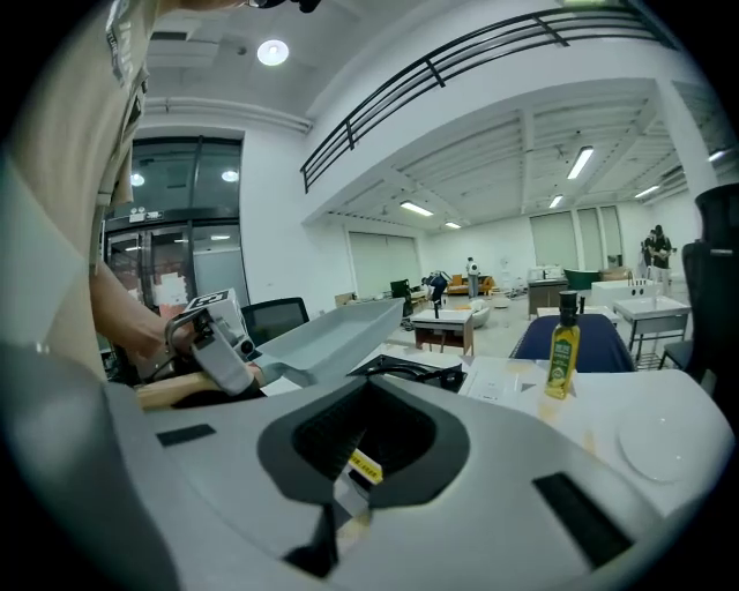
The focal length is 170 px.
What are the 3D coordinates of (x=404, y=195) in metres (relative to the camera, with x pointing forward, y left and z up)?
(3.162, -0.681, 1.909)

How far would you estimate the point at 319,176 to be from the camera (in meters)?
2.82

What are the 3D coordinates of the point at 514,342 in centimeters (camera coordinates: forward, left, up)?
(200.0, -202.9, -70.6)

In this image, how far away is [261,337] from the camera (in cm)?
89.3

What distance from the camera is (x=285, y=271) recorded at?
2995 mm

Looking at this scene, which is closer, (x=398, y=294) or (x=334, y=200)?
(x=334, y=200)

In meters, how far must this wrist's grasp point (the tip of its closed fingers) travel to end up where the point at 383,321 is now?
0.14

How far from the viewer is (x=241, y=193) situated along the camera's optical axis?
2.45 m

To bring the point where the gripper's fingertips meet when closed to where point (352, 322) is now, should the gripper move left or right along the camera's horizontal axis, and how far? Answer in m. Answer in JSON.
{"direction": "left", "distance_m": 0.030}

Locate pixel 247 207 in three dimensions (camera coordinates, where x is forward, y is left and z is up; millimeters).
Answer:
(2530, 2157, 1499)

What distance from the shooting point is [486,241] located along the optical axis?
4488 millimetres

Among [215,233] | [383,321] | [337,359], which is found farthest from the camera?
[215,233]

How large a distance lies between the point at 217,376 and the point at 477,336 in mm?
3067

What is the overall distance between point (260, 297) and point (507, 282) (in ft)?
19.54

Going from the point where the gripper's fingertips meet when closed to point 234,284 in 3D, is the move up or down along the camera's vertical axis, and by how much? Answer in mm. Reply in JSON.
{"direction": "up", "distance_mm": 188}

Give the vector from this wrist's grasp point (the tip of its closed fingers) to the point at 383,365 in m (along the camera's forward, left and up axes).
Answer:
(0.243, -0.036, -0.101)

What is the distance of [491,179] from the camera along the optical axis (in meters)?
2.52

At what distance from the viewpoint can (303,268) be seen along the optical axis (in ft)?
10.53

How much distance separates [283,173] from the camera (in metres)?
2.91

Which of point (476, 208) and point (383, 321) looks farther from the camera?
point (476, 208)

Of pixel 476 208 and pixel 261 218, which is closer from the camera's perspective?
pixel 261 218

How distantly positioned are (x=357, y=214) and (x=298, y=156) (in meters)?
1.88

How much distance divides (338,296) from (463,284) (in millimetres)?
3586

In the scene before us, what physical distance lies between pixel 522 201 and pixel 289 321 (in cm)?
549.2

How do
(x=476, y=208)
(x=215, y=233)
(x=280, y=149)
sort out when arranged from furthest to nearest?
1. (x=476, y=208)
2. (x=280, y=149)
3. (x=215, y=233)

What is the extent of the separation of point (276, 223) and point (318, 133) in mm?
2108

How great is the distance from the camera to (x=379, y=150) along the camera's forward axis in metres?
1.69
